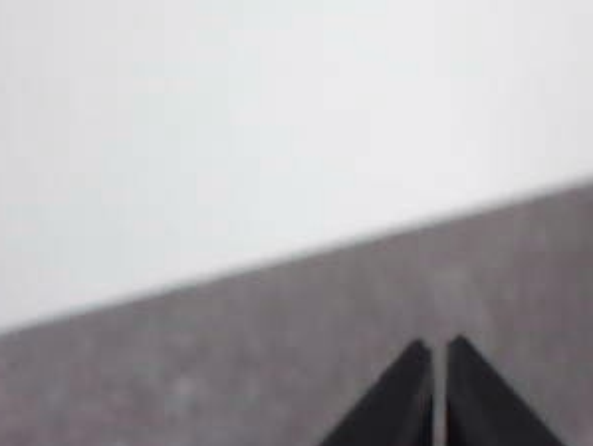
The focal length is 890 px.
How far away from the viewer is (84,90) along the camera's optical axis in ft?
2.897

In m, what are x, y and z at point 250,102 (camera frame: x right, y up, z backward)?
(-0.042, 0.111, -0.829)

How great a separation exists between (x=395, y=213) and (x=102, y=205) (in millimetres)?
303

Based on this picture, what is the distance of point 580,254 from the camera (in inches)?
25.59

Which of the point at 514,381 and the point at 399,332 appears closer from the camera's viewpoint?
the point at 514,381

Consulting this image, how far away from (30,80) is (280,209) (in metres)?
0.268

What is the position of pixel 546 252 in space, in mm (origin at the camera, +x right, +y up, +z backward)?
(193, -24, -678)

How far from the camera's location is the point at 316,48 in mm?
783

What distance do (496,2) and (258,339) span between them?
0.341 metres

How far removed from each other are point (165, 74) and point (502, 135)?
316 millimetres

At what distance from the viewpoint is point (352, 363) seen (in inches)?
25.81

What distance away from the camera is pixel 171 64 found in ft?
2.754

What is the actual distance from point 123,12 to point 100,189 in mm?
188

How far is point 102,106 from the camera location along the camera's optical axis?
2.903ft

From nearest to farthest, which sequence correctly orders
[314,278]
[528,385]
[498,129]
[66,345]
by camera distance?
[528,385] → [498,129] → [314,278] → [66,345]

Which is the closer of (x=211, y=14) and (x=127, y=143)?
(x=211, y=14)

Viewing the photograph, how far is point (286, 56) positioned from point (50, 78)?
241 millimetres

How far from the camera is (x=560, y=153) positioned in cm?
74.8

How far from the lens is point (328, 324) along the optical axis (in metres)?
0.733

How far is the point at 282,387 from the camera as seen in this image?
668mm

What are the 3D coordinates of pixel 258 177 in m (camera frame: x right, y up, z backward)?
(-0.035, 0.044, -0.862)

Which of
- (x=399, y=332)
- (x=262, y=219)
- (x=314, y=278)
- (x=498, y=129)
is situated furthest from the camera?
(x=262, y=219)

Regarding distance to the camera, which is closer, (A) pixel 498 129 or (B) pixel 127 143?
(A) pixel 498 129
